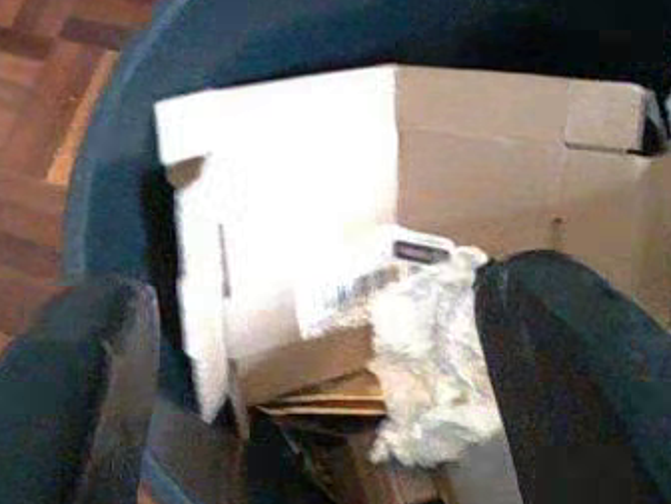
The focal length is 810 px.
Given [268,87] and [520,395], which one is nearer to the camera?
[520,395]

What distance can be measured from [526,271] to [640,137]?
0.924ft

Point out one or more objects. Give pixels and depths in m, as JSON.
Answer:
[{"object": "cardboard box", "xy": [472, 173], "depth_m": 0.380}]

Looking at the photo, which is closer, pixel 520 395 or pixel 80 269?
pixel 520 395

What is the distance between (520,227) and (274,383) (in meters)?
0.134

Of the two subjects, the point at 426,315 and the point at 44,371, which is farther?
the point at 426,315

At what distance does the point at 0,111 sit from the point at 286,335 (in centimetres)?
42.0

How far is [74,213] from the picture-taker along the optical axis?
0.292 meters

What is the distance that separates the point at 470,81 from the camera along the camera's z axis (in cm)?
37.1

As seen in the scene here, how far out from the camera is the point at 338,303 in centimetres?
38.4

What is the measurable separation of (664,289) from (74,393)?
32.1 centimetres

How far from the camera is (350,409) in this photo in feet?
1.233

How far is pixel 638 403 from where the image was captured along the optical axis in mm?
67

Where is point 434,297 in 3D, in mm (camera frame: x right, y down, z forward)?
(46, 21, 379)

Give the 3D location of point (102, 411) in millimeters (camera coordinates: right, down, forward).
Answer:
(-20, 14, 70)

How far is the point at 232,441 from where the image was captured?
1.163 feet

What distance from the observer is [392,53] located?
0.395 metres

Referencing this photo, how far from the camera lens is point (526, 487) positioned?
0.094 metres
